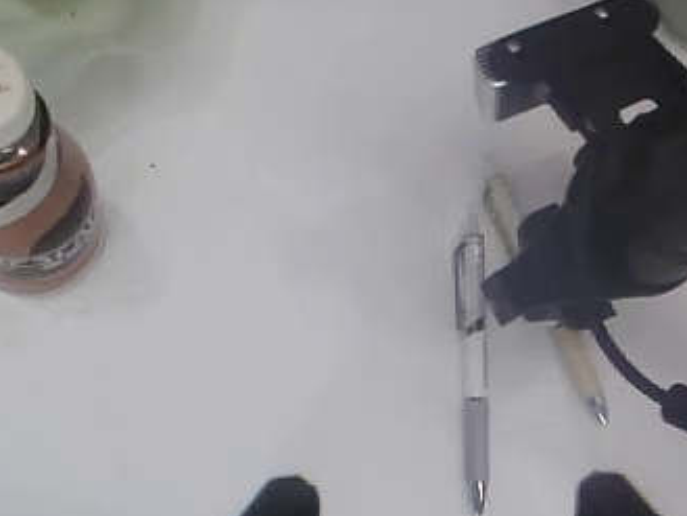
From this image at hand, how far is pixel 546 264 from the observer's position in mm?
404

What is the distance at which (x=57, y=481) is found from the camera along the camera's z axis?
1.511 ft

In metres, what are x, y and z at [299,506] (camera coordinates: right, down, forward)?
(-0.005, 0.026, 0.108)

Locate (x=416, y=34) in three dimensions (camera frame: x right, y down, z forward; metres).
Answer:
(0.039, -0.119, 0.550)

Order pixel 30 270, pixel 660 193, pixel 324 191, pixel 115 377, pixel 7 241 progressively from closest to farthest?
pixel 660 193
pixel 7 241
pixel 30 270
pixel 115 377
pixel 324 191

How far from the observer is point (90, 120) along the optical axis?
1.667 feet

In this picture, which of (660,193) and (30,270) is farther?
(30,270)

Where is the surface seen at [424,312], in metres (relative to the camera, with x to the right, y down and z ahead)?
(0.040, 0.027, 0.508)

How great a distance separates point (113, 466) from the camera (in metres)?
0.465

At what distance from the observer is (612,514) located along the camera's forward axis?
0.337 feet

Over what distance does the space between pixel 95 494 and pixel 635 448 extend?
0.260 metres

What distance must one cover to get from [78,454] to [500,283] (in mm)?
201

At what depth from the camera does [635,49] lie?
35.2cm

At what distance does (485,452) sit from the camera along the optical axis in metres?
0.486

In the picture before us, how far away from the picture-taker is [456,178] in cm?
53.0

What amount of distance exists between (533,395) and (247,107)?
8.00 inches

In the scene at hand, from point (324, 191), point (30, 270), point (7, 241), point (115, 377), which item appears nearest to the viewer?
point (7, 241)

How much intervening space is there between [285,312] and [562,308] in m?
0.142

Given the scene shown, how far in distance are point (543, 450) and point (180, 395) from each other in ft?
0.580

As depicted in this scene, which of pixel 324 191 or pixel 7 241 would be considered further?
pixel 324 191

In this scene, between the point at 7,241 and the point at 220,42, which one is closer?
the point at 7,241

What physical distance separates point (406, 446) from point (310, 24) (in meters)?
0.223

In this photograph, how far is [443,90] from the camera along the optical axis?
1.781 ft
